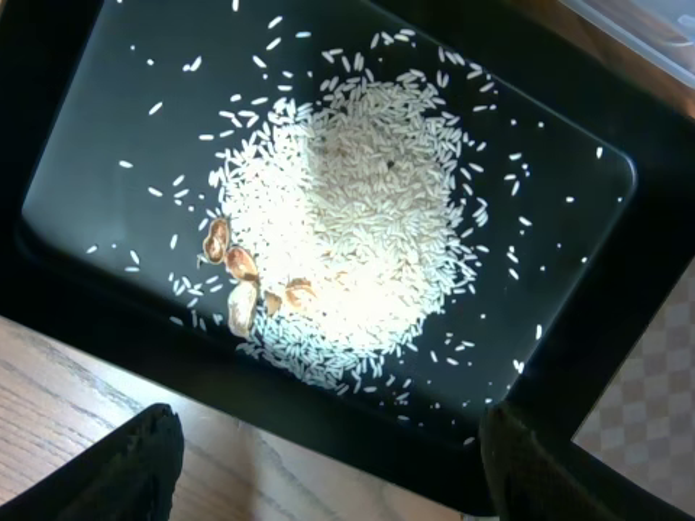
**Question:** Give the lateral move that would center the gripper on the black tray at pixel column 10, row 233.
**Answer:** Close to 140 mm left.

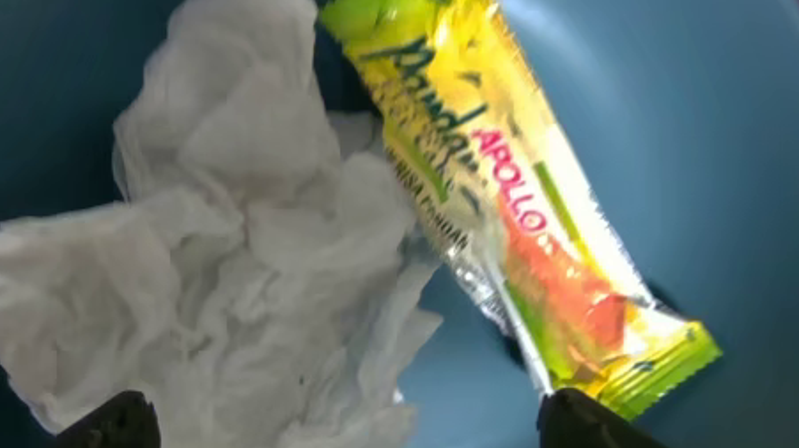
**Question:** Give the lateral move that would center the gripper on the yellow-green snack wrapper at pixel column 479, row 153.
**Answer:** Close to 34 mm right.

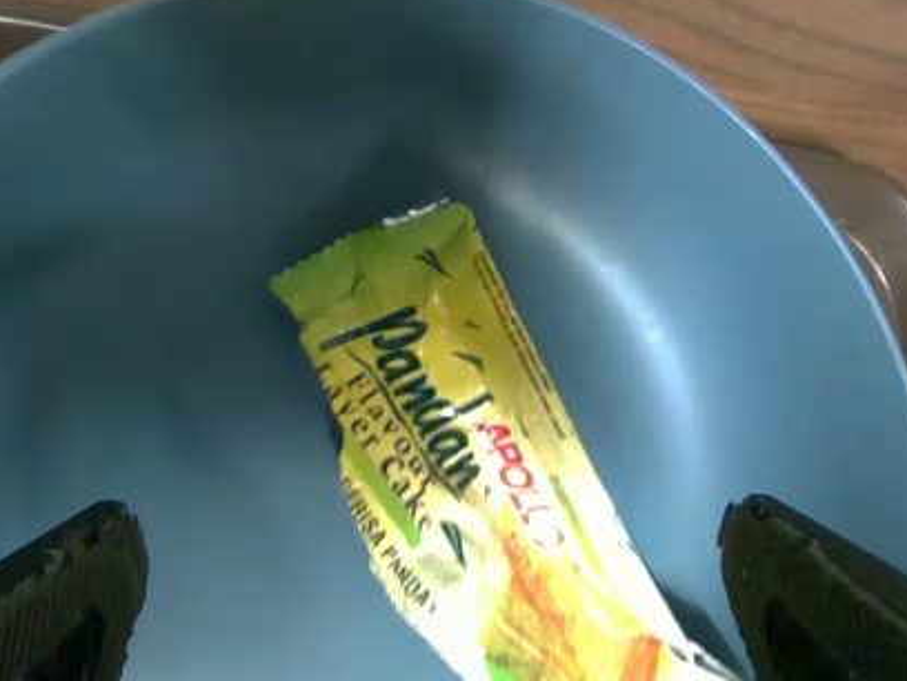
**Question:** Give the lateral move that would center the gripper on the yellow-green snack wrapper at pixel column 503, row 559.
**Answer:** Close to 15 mm right.

